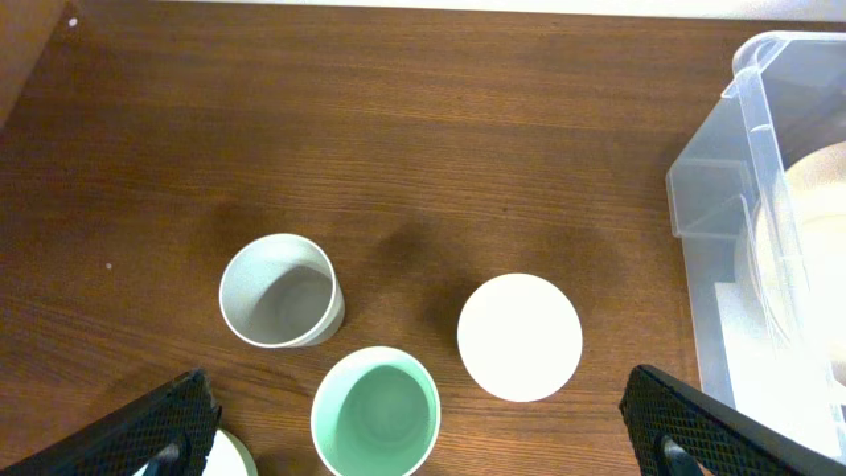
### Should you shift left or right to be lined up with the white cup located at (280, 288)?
left

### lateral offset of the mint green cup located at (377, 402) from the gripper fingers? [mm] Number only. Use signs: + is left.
+36

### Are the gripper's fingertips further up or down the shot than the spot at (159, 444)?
up

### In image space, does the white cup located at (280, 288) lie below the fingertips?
no

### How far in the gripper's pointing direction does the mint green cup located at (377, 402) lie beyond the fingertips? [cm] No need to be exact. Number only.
17

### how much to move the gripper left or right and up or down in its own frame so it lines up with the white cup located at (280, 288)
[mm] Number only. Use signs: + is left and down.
+118, +121

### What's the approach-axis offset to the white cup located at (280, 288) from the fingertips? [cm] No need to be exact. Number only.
23

